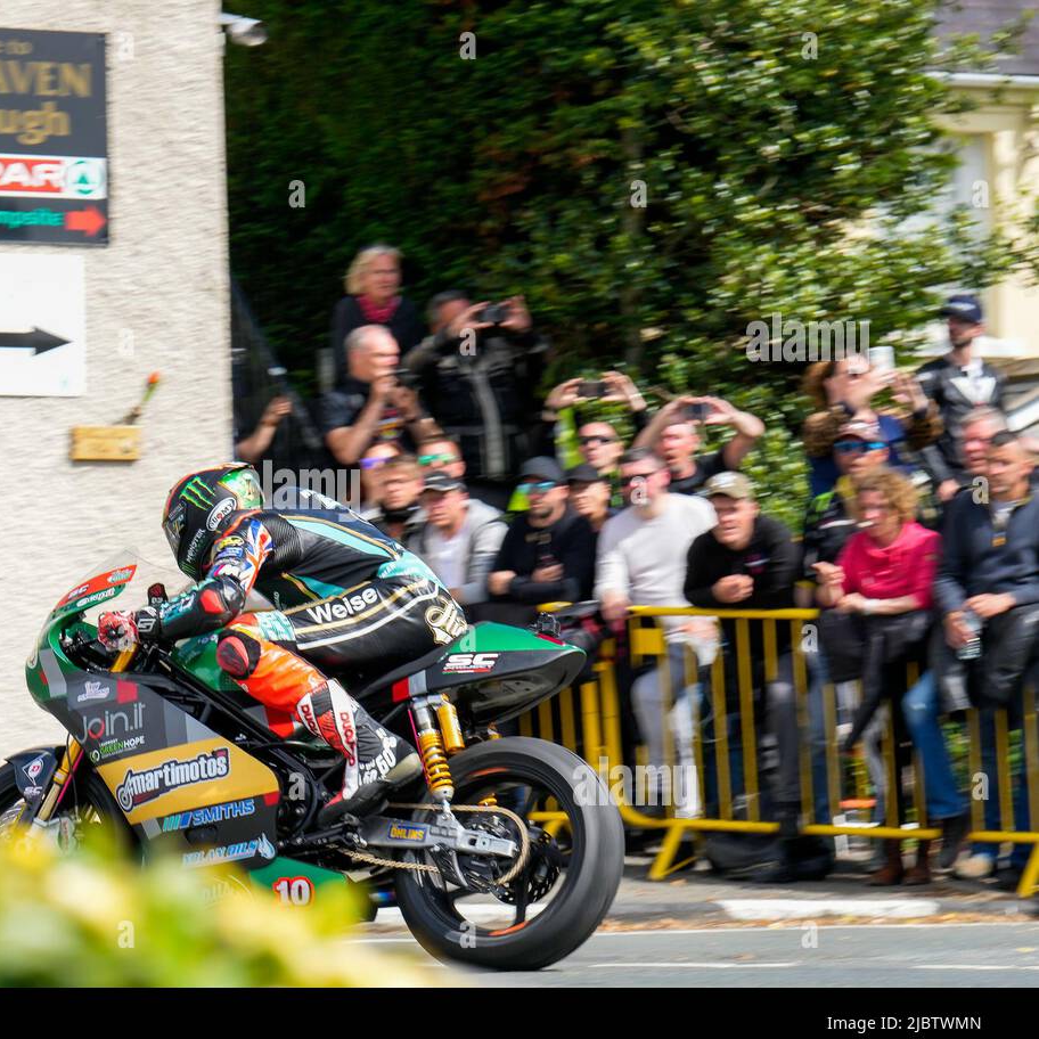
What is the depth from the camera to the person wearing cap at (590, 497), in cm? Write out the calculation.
Opposite edges: (595, 467), (595, 531)
True size parallel to the image plane ≈ 32.2 cm
Apparent size = 531 - 467 = 64 px
Focal length ≈ 3980 px
Distance from the camera = focal length × true size / apparent size = 3980 × 32.2 / 64 = 2002.4 cm
